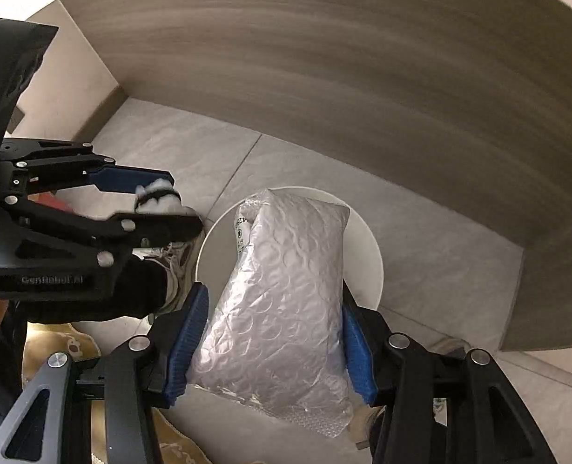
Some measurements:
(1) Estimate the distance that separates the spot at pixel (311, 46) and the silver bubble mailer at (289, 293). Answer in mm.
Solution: 460
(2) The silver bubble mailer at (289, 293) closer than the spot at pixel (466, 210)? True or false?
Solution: true
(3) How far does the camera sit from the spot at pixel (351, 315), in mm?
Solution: 93
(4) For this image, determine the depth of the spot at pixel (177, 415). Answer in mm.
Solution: 534
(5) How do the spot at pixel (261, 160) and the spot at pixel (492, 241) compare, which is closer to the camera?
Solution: spot at pixel (492, 241)
